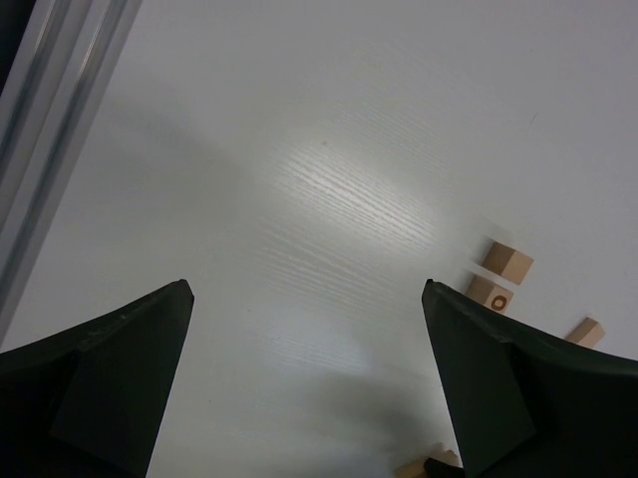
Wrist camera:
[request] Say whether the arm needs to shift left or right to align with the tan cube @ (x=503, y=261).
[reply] Right
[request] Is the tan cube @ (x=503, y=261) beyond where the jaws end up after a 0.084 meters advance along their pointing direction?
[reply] Yes
